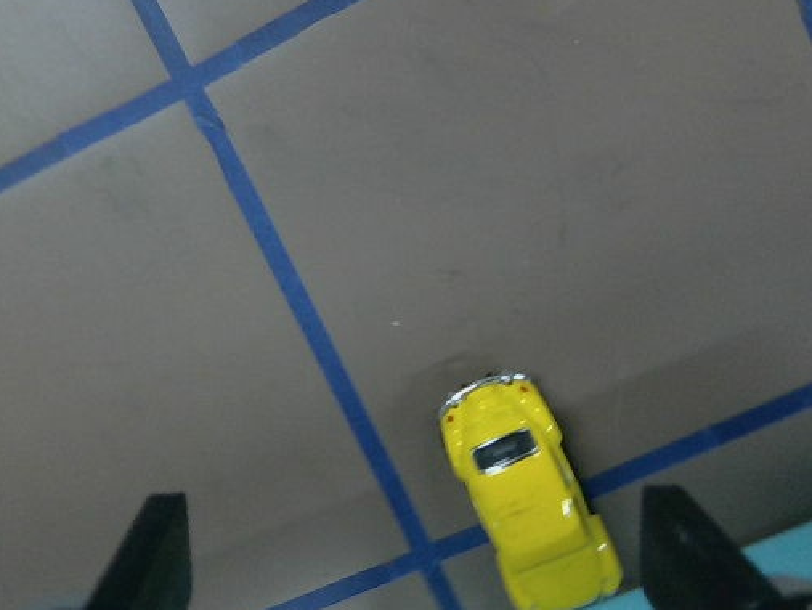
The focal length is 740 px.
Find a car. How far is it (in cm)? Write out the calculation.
Pixel: (499, 429)
Endpoints: (478, 516), (574, 474)
Apparent size = sqrt((574 - 478)^2 + (516 - 474)^2) = 105 px
Real size ≈ 4.3 cm
Depth = focal length * real size / apparent size = 740 * 4.3 / 105 = 30.3 cm
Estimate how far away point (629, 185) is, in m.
0.309
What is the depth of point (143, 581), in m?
0.114
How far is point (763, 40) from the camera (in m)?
0.297
